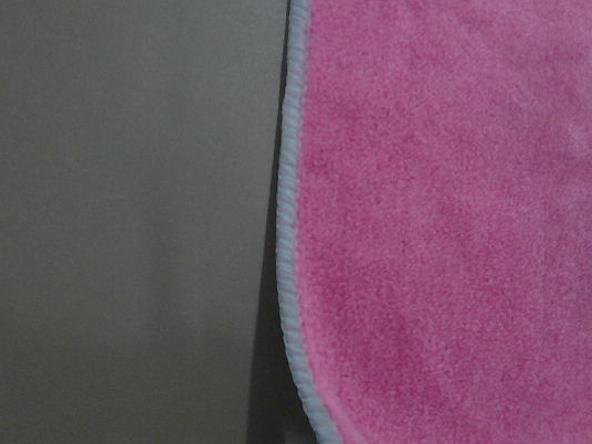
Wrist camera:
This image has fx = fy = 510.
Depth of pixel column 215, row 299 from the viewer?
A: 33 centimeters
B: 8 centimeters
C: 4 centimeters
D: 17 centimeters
D

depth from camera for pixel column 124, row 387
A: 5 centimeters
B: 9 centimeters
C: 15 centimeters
C

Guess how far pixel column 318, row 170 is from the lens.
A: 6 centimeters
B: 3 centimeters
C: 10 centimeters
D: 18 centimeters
D

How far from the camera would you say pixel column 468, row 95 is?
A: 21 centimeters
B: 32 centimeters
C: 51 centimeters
A

